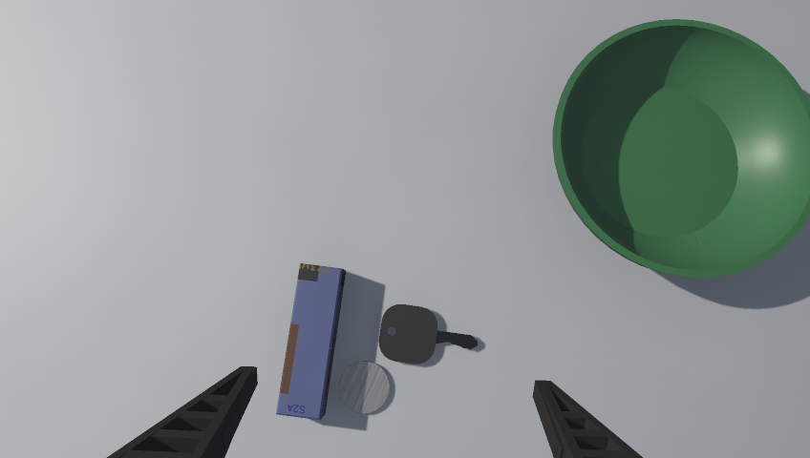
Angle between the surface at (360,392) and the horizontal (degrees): 0 degrees
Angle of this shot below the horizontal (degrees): 81 degrees
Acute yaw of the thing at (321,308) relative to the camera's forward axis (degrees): 5 degrees
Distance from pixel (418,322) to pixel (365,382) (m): 0.035 m
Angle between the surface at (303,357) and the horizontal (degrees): 0 degrees
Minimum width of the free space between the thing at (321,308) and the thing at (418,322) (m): 0.019 m
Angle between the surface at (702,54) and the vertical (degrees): 36 degrees
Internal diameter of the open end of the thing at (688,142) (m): 0.108 m
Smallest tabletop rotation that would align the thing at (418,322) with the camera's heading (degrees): 84 degrees
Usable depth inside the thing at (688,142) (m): 0.024 m
